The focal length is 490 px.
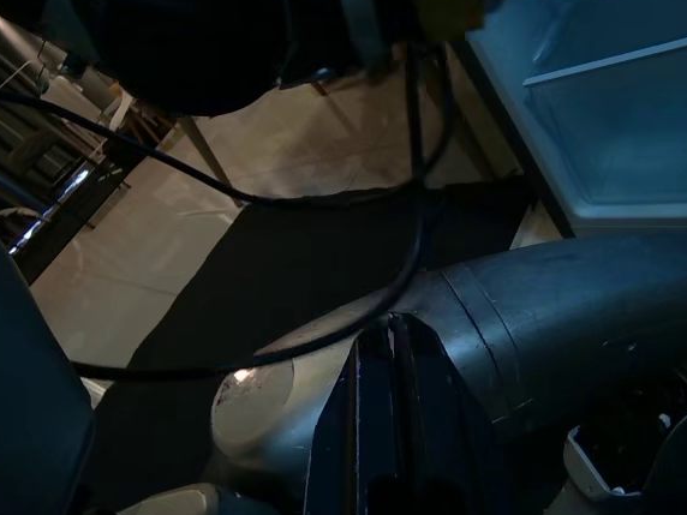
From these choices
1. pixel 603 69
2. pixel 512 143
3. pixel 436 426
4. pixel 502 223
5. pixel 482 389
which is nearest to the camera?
pixel 436 426

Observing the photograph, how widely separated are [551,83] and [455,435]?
53.7 cm

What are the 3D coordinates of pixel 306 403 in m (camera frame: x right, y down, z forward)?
(-0.017, 0.069, 0.231)

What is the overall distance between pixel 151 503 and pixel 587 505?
33.8 cm

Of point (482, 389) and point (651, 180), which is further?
point (651, 180)

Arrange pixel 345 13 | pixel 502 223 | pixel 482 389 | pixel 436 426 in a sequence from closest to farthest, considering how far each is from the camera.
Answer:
pixel 436 426, pixel 345 13, pixel 482 389, pixel 502 223

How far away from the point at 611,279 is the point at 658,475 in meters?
0.20

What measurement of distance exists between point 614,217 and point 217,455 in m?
0.55

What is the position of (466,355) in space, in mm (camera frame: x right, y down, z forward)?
(56, 45, 221)

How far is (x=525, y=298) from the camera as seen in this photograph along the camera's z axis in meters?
0.23

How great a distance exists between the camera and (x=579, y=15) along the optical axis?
0.56m

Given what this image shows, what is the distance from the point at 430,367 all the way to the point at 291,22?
5.19 inches

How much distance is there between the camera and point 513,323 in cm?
22.5

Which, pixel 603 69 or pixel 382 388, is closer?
pixel 382 388

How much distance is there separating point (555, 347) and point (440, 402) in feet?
0.56

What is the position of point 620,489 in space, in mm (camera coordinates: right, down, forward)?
(202, 169, 355)

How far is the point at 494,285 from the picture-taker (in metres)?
0.24

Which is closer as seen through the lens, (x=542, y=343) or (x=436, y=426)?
(x=436, y=426)

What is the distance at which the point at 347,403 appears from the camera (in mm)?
79

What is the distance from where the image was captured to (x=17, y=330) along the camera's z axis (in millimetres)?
157

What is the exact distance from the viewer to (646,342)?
0.24 meters

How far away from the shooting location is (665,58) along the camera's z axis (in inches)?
16.78

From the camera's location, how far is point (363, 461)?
0.227ft
